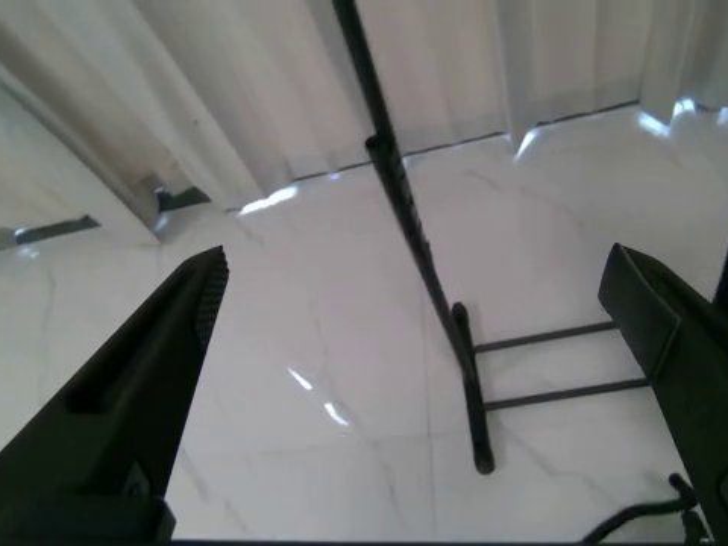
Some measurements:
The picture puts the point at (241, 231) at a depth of 165 centimeters.
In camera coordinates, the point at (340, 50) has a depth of 126 centimeters.
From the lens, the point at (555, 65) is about 136 centimeters away.
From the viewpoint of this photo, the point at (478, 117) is 149 centimeters away.
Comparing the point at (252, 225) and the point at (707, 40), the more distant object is the point at (252, 225).
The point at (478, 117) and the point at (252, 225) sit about 80 centimeters from each other.
